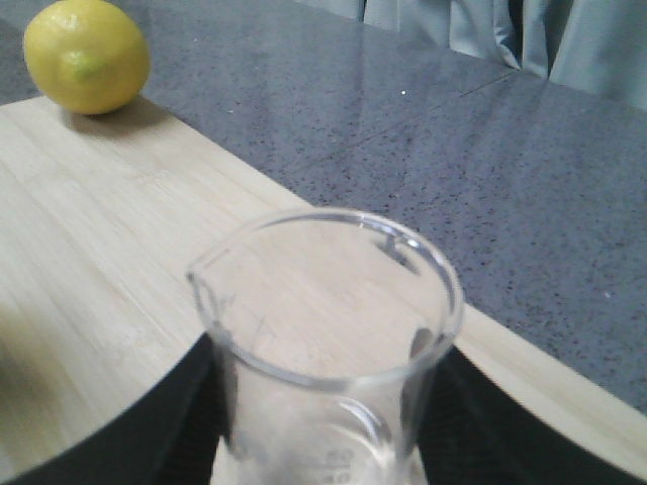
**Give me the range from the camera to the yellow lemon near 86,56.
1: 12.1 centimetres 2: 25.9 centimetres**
2

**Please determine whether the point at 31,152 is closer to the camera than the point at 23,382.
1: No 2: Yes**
1

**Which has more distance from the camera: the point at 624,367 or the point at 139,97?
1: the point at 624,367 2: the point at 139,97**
2

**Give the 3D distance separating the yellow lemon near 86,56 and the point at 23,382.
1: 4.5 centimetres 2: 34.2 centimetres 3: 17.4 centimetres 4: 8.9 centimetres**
3

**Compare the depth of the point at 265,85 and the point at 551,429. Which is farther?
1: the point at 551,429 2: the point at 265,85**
2

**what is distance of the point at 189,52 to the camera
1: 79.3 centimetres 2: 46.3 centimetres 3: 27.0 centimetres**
2

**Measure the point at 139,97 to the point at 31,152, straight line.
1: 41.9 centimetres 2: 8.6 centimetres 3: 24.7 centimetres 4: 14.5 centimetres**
2

